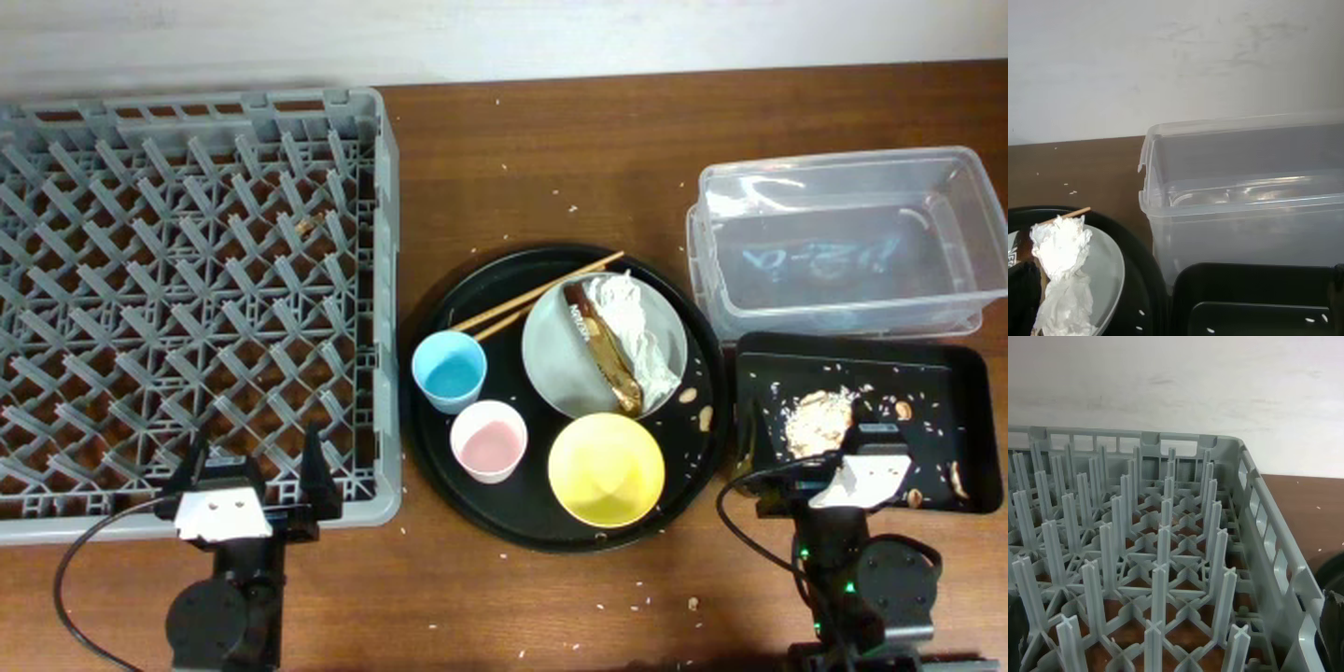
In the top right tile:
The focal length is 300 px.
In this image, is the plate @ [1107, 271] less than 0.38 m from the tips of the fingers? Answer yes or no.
Yes
